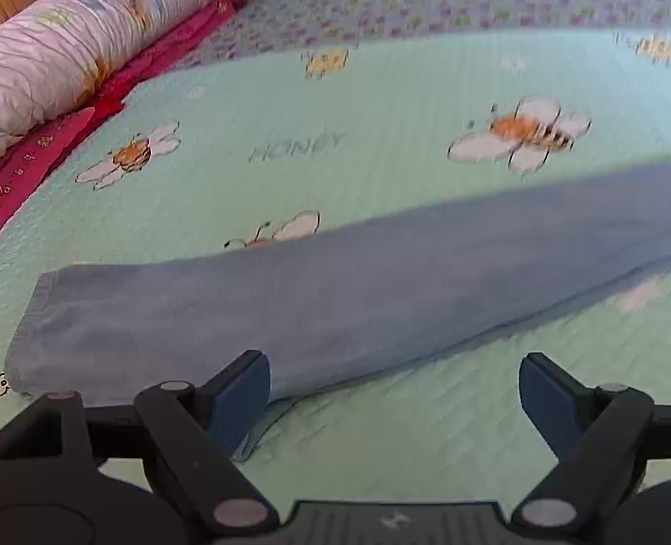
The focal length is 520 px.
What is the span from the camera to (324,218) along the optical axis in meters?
0.50

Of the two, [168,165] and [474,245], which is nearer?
[474,245]

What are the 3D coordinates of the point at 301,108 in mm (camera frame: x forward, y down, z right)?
(718, -231, -51)

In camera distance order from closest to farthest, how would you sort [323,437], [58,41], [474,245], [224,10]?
[323,437], [474,245], [58,41], [224,10]

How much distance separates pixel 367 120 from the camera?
0.64 m

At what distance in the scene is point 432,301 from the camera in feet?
1.18

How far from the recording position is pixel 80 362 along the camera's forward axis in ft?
1.27

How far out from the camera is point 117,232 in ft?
1.88

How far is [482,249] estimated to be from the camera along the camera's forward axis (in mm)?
390

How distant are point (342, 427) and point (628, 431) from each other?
266mm

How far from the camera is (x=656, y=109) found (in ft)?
1.72

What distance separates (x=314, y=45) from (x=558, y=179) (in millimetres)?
668

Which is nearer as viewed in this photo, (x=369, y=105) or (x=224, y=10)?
(x=369, y=105)

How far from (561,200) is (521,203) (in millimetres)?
35

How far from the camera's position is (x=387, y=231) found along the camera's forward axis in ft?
1.44

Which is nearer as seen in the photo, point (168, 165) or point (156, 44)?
point (168, 165)

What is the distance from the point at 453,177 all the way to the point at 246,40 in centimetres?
83.1

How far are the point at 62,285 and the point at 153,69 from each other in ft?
2.60

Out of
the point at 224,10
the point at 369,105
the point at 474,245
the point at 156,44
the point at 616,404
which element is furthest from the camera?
the point at 224,10

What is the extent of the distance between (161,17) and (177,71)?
0.683 ft

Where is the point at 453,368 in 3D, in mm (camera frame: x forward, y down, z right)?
(336, 64, 76)

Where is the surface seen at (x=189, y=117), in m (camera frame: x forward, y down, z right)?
(0.788, -0.241, -0.237)

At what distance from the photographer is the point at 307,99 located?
28.99 inches
